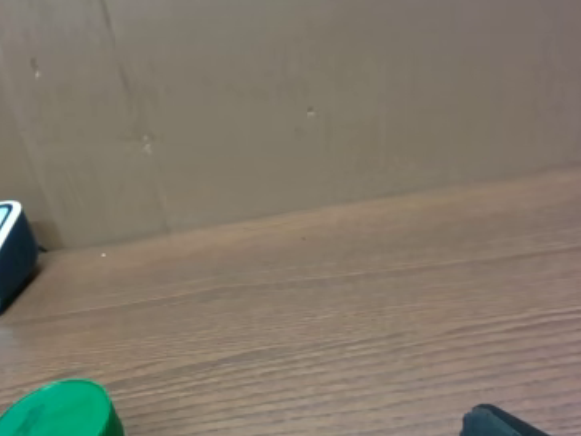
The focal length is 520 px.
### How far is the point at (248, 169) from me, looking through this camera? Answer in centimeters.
Depth: 61.6 centimeters.

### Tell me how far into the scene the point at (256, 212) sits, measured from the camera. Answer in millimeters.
It's 640 millimeters away.

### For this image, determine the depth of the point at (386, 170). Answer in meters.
0.623 meters.

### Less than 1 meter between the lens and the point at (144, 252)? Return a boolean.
true

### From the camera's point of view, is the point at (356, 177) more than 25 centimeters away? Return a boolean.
true

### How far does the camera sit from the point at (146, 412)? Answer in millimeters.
Roughly 359 millimeters from the viewpoint.

